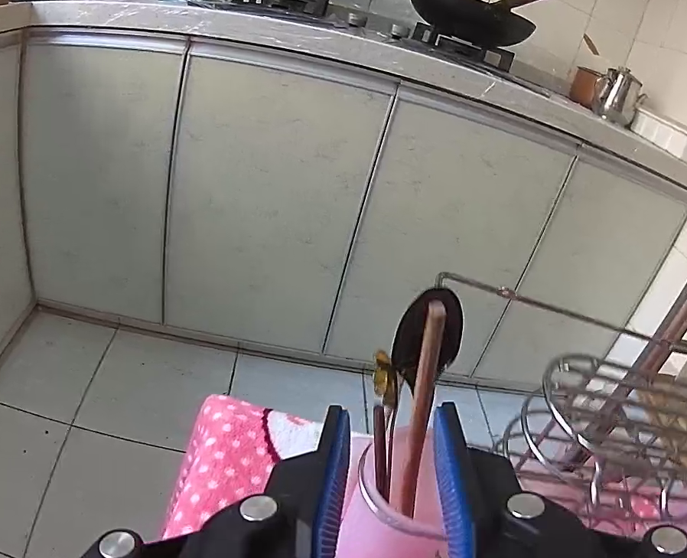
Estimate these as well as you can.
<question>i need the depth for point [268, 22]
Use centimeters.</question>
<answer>~72.9 centimeters.</answer>
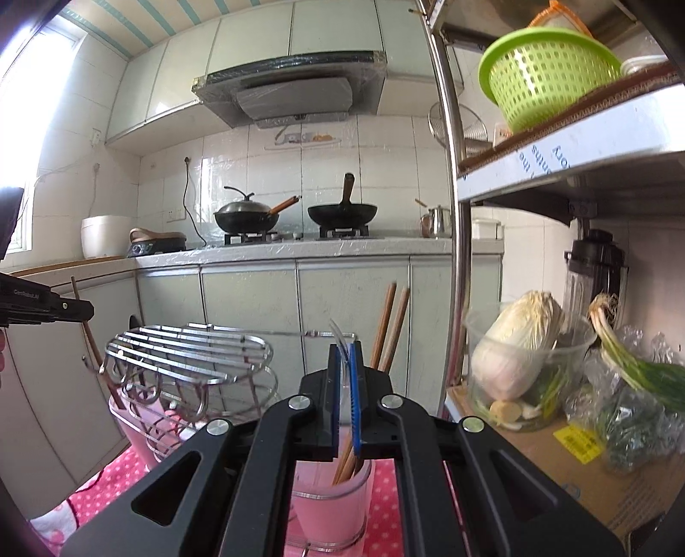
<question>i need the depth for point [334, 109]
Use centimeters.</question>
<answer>~126.6 centimeters.</answer>
